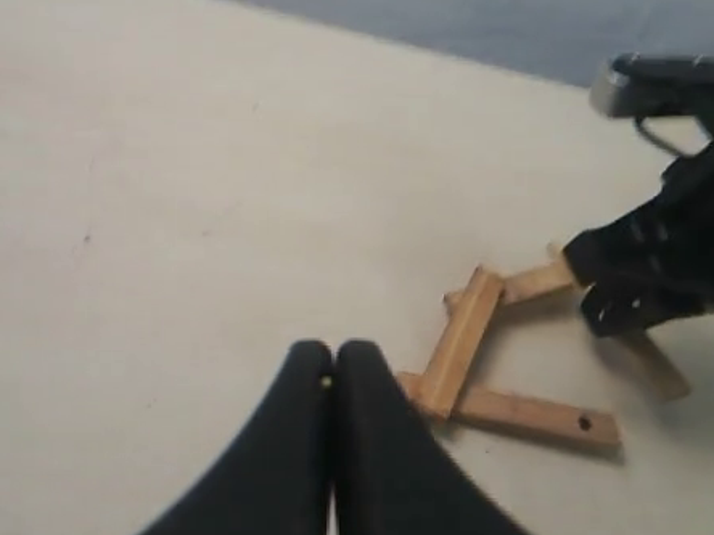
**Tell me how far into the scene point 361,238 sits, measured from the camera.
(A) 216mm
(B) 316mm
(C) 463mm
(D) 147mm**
C

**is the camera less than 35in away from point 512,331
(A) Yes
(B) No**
A

